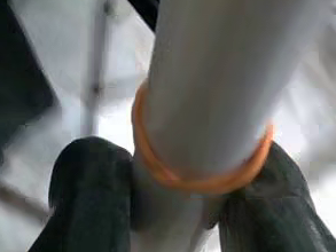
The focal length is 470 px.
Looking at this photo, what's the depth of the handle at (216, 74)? 6.4 cm
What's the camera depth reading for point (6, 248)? 79.3 cm
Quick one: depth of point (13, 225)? 82.1 cm
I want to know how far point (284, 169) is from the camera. 7.9 cm
